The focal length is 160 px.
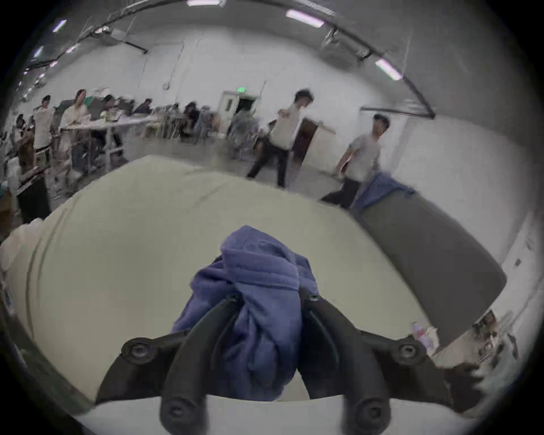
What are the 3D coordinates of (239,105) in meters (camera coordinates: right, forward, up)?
(-1.366, 5.548, 4.661)

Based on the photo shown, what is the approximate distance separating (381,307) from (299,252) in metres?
0.480

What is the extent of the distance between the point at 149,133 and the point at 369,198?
577.2 centimetres

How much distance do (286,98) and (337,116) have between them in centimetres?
247.7

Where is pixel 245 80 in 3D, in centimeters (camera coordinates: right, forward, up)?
(-110.5, 495.1, 564.0)

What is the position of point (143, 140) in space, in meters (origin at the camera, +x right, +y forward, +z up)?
(-3.529, 3.174, 2.122)

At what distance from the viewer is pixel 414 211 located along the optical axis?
817 millimetres

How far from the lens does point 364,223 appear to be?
4.151 feet

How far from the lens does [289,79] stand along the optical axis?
5066 mm

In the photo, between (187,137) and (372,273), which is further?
(187,137)

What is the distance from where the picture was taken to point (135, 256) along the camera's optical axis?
0.383m

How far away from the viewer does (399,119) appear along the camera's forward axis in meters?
5.223

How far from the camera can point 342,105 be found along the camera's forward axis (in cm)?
570.9

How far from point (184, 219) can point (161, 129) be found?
16.492 feet

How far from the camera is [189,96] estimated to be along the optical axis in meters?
4.959

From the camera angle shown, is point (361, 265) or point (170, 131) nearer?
point (361, 265)

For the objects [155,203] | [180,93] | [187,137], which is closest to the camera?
[155,203]

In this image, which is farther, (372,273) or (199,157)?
(199,157)

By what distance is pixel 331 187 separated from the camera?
5528 mm

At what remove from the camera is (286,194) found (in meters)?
1.320

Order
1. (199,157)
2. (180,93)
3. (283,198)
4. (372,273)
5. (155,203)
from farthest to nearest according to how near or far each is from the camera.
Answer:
(180,93) → (199,157) → (283,198) → (372,273) → (155,203)

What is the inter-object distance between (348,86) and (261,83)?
391.0 cm

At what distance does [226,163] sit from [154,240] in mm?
3250
